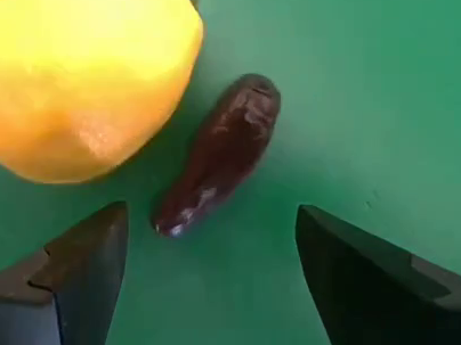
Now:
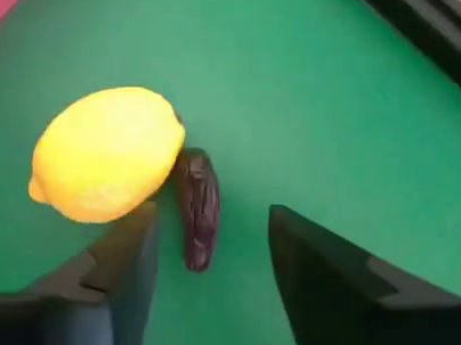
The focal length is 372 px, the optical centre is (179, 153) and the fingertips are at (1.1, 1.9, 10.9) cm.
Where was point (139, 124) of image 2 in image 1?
[127, 11]
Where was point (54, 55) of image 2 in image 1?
out of view
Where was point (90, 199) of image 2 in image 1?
[55, 148]
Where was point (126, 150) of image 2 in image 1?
[106, 59]
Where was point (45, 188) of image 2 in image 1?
out of view
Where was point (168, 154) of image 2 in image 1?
[178, 63]
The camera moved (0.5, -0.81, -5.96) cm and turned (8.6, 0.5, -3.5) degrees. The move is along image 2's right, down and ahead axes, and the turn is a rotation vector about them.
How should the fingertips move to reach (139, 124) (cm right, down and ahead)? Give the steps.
Match in image 1: (127, 11)
Lens distortion: small
With the camera's turn undone = (127, 11) rotated by (-8.6, -0.5, 3.5) degrees = (133, 69)
Parallax in y = 69 − 124 = -55 px
Pixels from centre = 69 − 153 = -84 px
Depth = (focal length × move down − pixels from centre × move ahead) ÷ parallax = (372 × (-0.81) − (-84) × (-5.96)) ÷ (-55) = (-301.32 − 500.64) ÷ (-55) = -801.96 ÷ (-55) = 14.6 cm
Right of the camera = (x − centre x) × depth ÷ focal length = (139 − 179) × 14.6 ÷ 372 = -1.6 cm
Down from the camera = (y − centre y) × depth ÷ focal length = (124 − 153) × 14.6 ÷ 372 = -1.1 cm
From the fingertips = (right, down, depth) − fingertips = (-1.6, -1.1, 14.6) − (1.1, 1.9, 10.9) = (-2.7, -3.0, 3.7) cm
Between the fingers? no
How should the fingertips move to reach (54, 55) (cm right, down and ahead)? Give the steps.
Match in image 1: out of view, so can't triangulate
Estimated depth ≈ 19.1 cm
Right of the camera = (x − centre x) × depth ÷ focal length = (54 − 179) × 19.1 ÷ 372 = -6.4 cm
Down from the camera = (y − centre y) × depth ÷ focal length = (55 − 153) × 19.1 ÷ 372 = -5.0 cm
From the fingertips = (right, down, depth) − fingertips = (-6.4, -5.0, 19.1) − (1.1, 1.9, 10.9) = (-7.5, -6.9, 8.2) cm
Between the fingers? no
